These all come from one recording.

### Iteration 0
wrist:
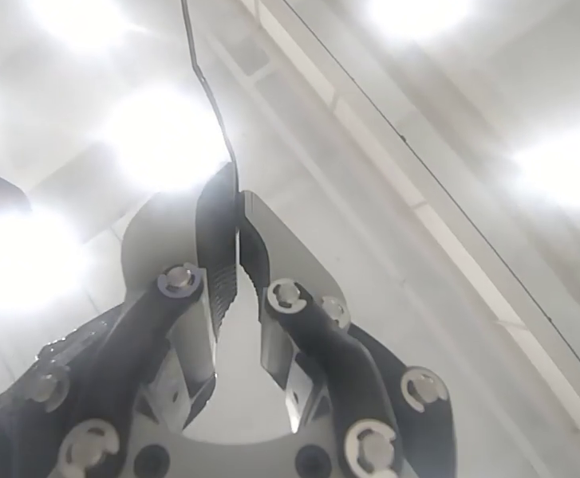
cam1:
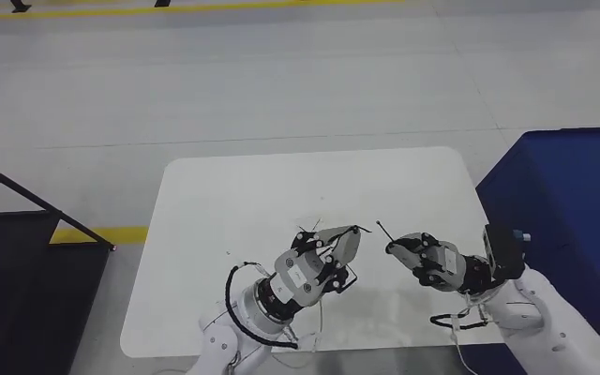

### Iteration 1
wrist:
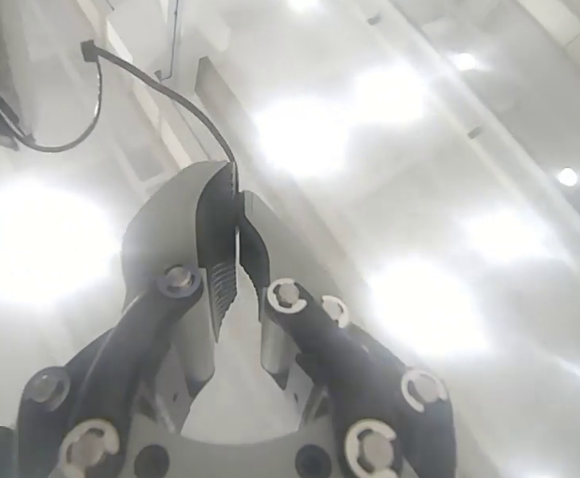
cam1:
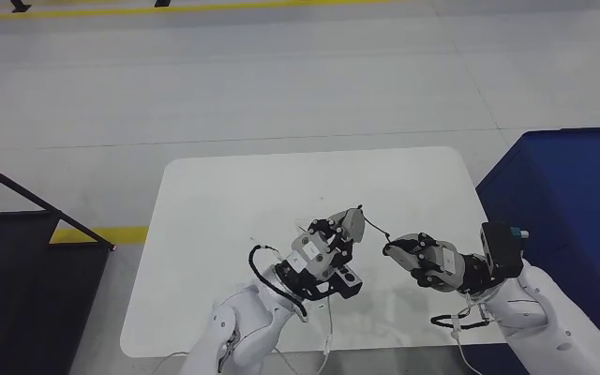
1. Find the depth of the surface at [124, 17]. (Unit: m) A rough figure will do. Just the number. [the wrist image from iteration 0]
4.8
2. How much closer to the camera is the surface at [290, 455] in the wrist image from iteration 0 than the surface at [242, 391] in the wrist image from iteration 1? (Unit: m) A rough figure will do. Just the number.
4.2
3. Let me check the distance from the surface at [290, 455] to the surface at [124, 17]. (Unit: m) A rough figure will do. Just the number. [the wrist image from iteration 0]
6.1
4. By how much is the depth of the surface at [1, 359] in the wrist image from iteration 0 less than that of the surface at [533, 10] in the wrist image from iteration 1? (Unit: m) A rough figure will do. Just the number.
0.7
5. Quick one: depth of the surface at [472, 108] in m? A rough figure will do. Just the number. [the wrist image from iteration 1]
4.0
